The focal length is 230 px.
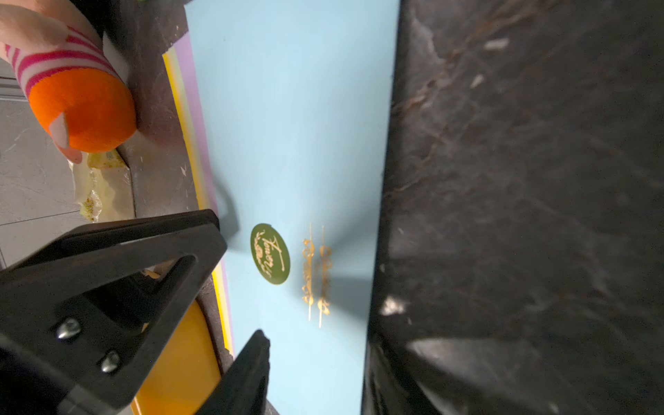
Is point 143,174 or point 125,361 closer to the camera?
point 125,361

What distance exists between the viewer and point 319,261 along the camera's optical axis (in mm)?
105

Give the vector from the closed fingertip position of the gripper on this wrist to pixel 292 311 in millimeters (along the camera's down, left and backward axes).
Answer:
(2, 17, -33)

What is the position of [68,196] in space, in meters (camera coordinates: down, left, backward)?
(-0.026, 0.651, -0.598)

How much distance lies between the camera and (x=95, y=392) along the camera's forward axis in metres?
0.091

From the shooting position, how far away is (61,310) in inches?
3.48

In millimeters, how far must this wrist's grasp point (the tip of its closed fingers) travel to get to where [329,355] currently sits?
27

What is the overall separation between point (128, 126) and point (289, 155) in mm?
211

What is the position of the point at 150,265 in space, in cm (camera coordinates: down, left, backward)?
(2.5, 7.8, -10.7)

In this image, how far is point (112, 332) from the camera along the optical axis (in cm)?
10.1

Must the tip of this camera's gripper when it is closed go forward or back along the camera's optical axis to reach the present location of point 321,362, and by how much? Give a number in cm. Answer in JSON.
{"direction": "forward", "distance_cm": 2.5}

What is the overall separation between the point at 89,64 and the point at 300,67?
0.205 m

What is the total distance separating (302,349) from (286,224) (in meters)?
0.068

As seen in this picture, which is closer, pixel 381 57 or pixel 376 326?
pixel 381 57

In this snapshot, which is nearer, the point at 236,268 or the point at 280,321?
the point at 280,321

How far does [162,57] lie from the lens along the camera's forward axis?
16.6 cm

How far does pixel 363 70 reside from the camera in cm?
7.4

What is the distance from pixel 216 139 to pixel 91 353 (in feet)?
0.350

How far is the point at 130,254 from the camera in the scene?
0.101 meters

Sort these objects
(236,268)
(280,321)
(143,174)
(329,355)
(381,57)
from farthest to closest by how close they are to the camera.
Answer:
(143,174), (236,268), (280,321), (329,355), (381,57)

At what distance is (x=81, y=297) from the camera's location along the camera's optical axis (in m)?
0.097

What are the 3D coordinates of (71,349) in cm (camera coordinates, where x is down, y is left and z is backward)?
(4.9, 9.3, -8.7)

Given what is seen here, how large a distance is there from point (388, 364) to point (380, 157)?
0.206 feet

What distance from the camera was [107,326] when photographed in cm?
10.1

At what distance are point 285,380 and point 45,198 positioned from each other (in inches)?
30.92

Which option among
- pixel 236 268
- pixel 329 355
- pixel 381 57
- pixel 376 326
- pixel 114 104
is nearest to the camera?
pixel 381 57

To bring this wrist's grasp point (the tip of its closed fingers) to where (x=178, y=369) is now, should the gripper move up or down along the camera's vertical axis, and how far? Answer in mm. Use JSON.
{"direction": "down", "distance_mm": 75}
